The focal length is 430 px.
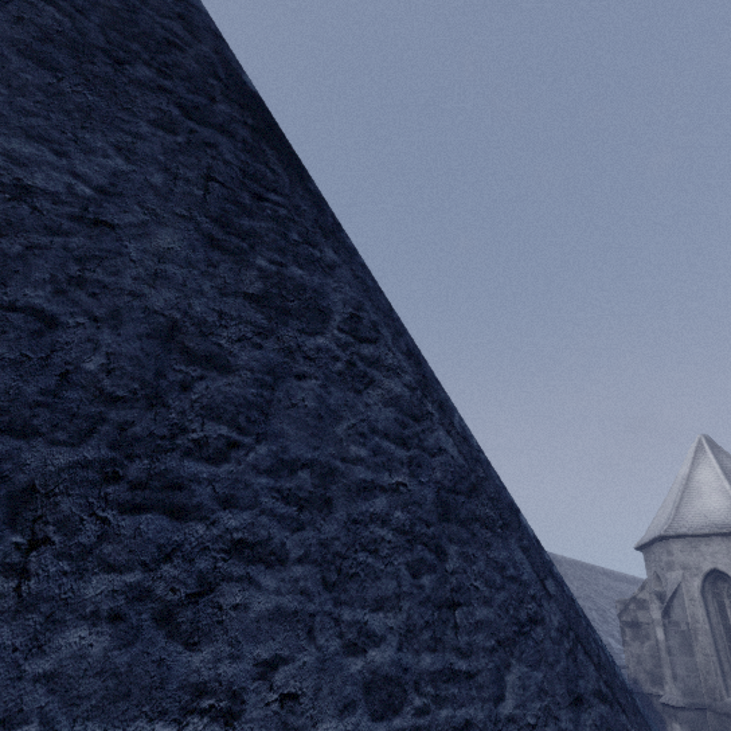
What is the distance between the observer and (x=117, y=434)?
174 cm

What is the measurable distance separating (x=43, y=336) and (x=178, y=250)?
0.71m

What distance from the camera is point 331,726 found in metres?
1.74

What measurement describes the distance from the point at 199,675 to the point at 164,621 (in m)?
0.23

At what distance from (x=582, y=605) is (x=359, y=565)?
97.0ft

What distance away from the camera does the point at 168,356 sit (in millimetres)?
1963

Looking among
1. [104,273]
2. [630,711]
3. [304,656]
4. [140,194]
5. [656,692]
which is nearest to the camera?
[304,656]

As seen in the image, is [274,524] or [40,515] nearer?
[40,515]

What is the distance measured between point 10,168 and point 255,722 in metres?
2.43

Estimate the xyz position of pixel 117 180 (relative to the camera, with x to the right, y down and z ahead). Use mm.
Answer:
(-1175, -880, 2153)

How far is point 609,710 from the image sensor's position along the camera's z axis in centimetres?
259

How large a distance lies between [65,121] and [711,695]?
2018 cm

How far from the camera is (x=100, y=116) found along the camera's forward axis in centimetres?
223

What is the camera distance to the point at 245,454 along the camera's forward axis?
6.49 ft

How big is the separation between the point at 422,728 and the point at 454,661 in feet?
1.08

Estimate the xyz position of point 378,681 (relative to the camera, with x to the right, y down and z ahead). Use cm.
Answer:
(6, 143, 191)

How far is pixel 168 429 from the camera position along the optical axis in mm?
1849

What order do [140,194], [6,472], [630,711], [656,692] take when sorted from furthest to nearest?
[656,692] → [630,711] → [140,194] → [6,472]

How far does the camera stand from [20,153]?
196cm

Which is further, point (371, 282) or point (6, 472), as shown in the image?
point (371, 282)

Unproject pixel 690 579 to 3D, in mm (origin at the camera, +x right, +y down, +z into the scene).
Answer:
(11570, 7633, 14441)

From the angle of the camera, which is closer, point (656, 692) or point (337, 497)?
point (337, 497)

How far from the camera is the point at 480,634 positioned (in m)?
2.29
